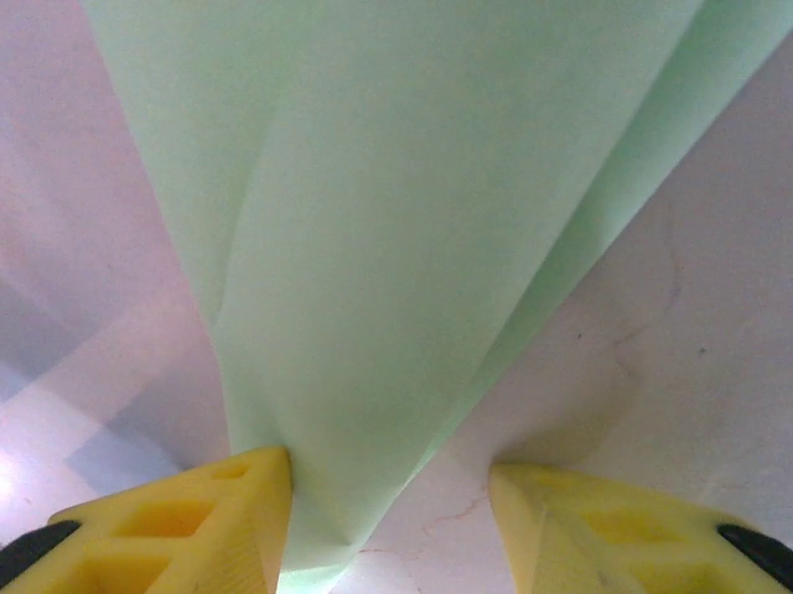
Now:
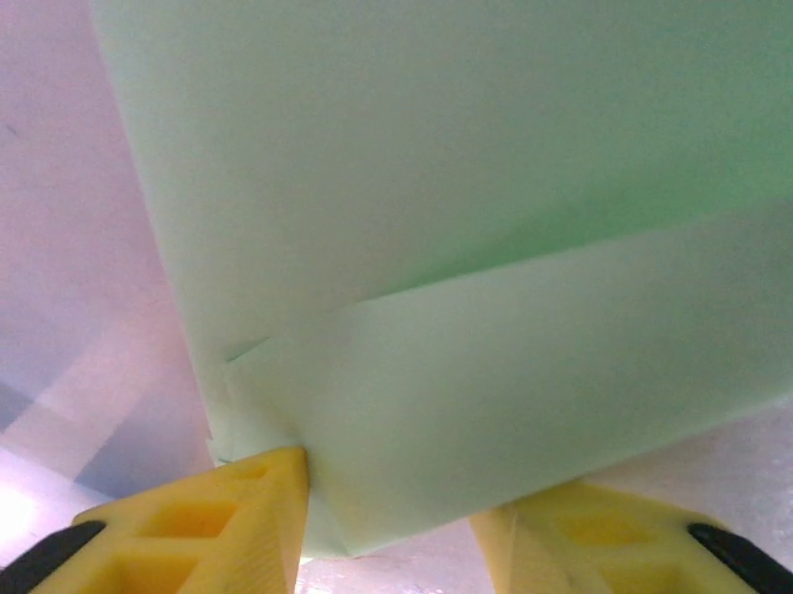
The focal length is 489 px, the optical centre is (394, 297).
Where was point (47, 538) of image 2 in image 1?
on the gripper
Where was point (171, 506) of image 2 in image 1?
on the gripper
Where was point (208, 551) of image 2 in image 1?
on the gripper
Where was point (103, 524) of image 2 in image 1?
on the gripper
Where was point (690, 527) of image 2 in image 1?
on the gripper
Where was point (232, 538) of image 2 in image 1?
on the gripper
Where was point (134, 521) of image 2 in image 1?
on the gripper
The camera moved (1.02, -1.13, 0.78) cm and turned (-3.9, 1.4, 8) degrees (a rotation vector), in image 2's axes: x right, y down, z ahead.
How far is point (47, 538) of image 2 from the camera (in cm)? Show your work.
Same point in image 1: it moves with the camera, so can't triangulate
Estimated depth: about 6.1 cm
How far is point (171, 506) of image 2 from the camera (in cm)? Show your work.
Same point in image 1: it moves with the camera, so can't triangulate
Estimated depth: about 7.0 cm
